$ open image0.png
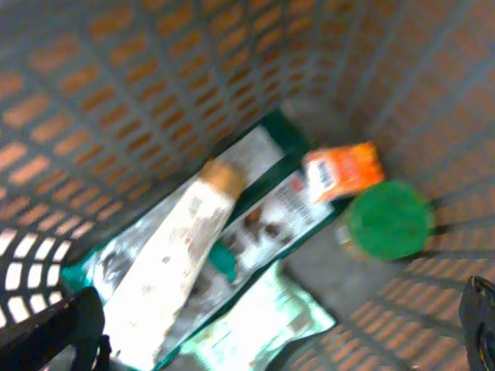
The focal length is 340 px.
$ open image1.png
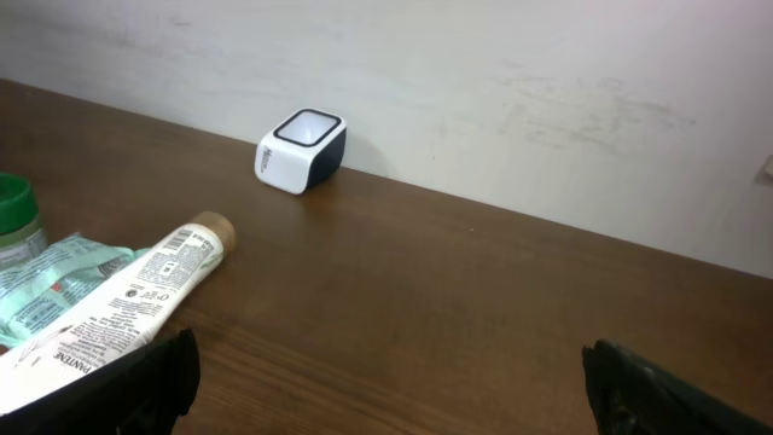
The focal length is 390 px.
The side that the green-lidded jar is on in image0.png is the right.
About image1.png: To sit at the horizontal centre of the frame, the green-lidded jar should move right.
